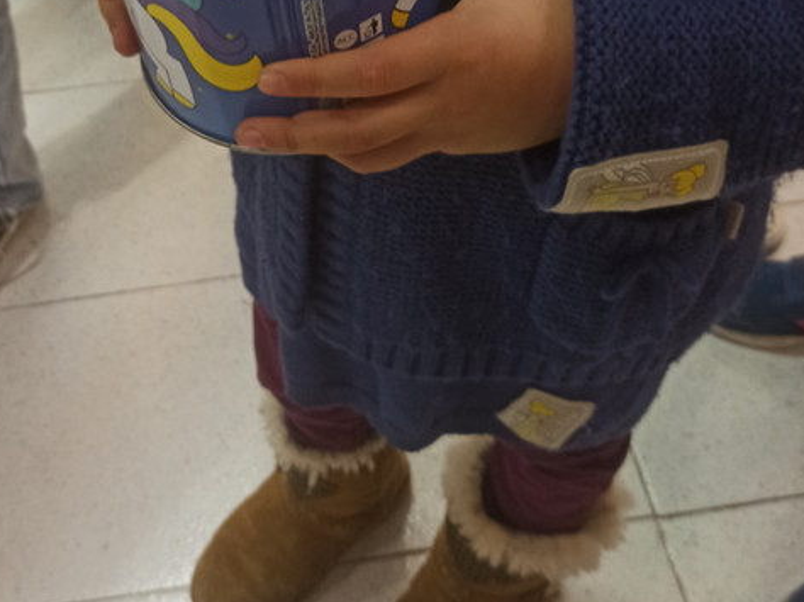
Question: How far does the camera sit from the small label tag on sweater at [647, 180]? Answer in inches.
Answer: 21.4 in.

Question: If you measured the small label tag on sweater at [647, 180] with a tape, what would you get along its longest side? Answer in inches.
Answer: 2.7 in.

